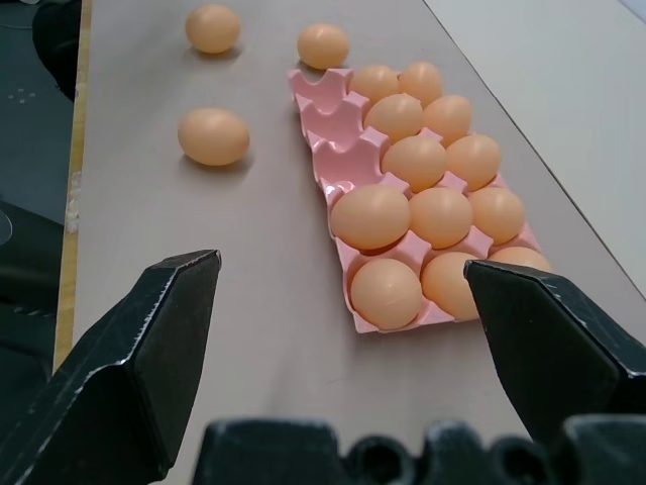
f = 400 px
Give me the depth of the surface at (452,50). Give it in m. about 0.443 m
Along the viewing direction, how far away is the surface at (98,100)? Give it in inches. about 11.8 in
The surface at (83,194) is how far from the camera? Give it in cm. about 25.0 cm
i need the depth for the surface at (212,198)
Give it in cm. about 26.4 cm
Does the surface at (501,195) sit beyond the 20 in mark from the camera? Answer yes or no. no
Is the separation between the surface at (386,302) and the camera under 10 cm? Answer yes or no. no
